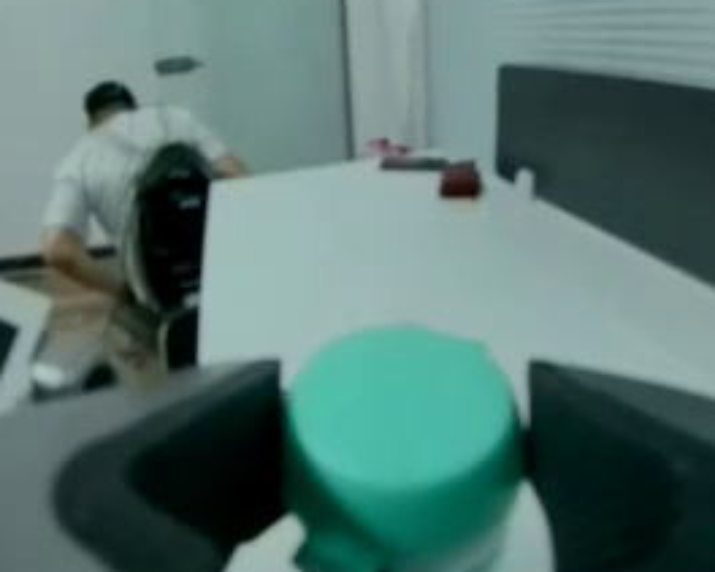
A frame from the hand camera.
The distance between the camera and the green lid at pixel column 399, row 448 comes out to 0.088 m.
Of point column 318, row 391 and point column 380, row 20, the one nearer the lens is point column 318, row 391.
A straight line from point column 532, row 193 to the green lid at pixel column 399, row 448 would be 0.739 m long.
